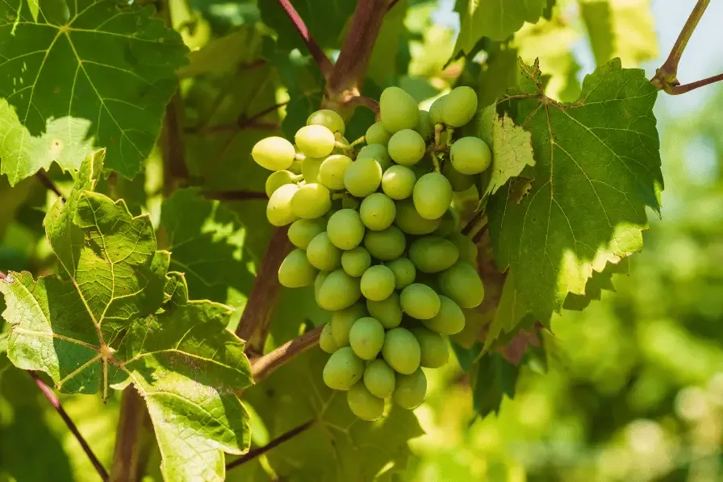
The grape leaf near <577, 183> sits 0.529 meters from the camera.
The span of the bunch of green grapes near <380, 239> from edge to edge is 0.093 meters.
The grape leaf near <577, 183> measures 0.088 meters across.
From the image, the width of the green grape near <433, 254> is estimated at 0.017 meters.
